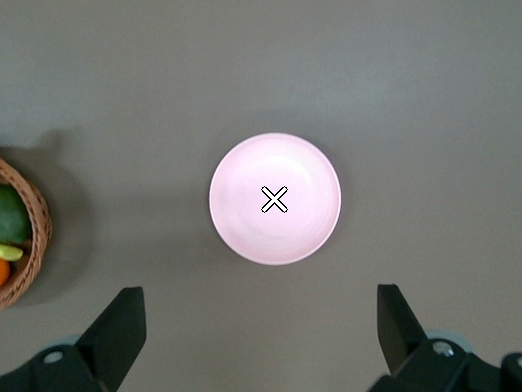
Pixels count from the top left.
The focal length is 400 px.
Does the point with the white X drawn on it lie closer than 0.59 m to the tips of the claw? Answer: yes
